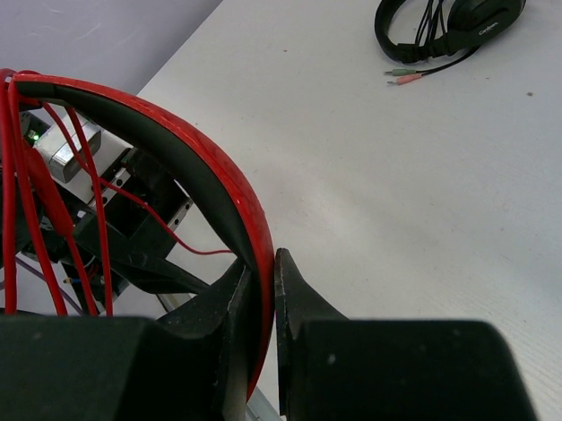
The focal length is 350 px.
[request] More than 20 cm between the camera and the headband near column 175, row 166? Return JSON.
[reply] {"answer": false}
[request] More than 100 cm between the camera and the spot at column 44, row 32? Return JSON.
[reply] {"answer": false}
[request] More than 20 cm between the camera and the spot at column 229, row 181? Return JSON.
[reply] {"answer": false}
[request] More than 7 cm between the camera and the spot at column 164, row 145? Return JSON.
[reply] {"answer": true}
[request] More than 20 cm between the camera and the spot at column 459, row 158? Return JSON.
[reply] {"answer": true}
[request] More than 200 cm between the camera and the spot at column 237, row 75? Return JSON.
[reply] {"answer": false}
